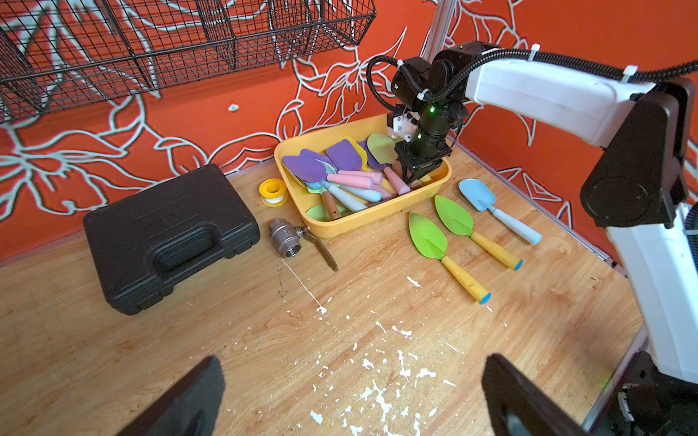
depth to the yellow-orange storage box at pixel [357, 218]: 51.5 centimetres
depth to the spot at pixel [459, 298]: 49.4 centimetres
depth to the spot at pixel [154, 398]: 37.6 centimetres
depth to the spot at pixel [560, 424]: 6.2 centimetres
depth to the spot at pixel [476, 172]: 70.1 centimetres
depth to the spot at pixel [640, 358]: 44.5 centimetres
